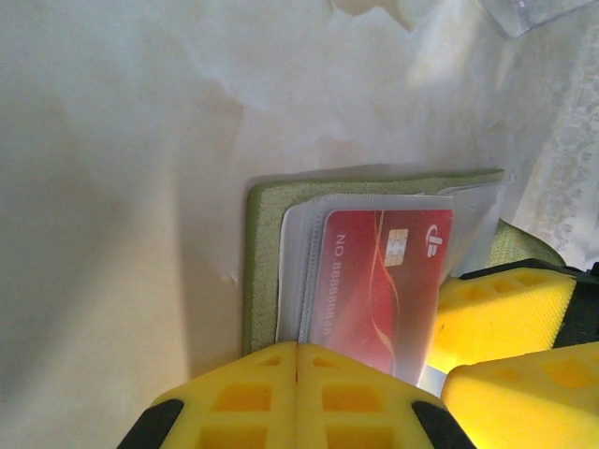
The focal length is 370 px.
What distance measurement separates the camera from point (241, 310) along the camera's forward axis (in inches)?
3.33

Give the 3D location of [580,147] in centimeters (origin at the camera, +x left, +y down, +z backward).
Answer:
(-25.1, -7.0, -31.7)

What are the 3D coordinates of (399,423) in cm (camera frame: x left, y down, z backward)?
(-1.7, 3.2, -5.9)

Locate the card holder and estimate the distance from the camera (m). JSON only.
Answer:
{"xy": [262, 271], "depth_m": 0.084}

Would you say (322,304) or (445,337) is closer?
(322,304)

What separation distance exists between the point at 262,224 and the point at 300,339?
0.032 m

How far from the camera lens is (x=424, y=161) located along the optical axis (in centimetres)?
12.9

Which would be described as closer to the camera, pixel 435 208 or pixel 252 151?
pixel 252 151

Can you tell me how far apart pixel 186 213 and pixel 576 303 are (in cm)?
14.3

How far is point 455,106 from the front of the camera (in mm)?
135

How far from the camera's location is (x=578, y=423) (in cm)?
8.2

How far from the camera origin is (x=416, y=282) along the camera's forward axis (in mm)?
116

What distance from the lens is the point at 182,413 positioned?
0.061 m

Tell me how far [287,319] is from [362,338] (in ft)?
0.091

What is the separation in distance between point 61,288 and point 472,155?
15.7 centimetres

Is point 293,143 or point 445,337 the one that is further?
point 445,337

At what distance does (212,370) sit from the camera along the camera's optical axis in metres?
0.076

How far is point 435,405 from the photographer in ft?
0.210
